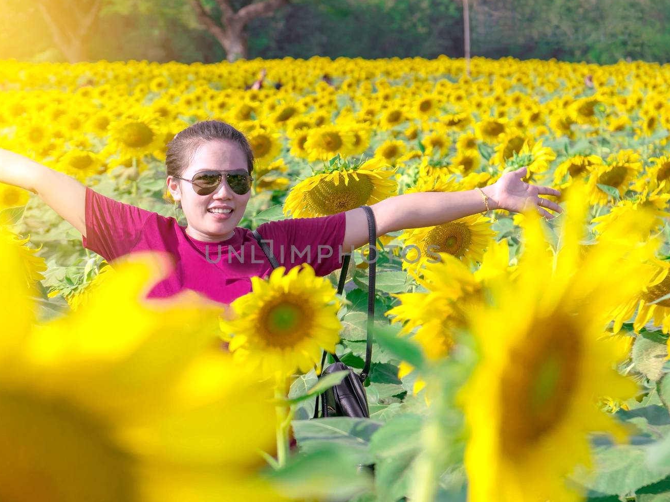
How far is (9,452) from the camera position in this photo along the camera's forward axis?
13.6 inches

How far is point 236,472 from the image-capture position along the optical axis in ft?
1.12

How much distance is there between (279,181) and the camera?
3.81m

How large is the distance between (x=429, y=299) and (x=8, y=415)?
54 cm

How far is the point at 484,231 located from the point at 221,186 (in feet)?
2.40

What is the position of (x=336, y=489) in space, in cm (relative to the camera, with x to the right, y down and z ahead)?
(0, 12, 37)

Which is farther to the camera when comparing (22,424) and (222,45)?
(222,45)

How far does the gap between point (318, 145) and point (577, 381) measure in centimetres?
339

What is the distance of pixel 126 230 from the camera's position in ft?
6.40

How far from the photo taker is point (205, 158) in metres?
1.88

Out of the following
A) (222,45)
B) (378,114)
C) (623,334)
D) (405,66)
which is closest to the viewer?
(623,334)

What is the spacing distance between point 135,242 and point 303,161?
2951 mm

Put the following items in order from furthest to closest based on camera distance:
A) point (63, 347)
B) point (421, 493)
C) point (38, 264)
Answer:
1. point (38, 264)
2. point (421, 493)
3. point (63, 347)

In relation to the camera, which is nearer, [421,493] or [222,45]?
[421,493]

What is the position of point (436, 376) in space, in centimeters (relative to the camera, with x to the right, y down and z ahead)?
(6, 7, 42)

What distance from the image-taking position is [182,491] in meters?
0.34

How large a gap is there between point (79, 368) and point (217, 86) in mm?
12157

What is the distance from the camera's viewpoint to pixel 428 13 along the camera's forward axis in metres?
34.5

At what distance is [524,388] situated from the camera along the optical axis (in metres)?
0.50

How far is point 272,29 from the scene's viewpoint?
3109cm

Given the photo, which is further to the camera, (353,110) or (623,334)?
(353,110)

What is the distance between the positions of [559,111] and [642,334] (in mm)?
4678

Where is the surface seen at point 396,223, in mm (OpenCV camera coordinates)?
(157, -71, 1864)
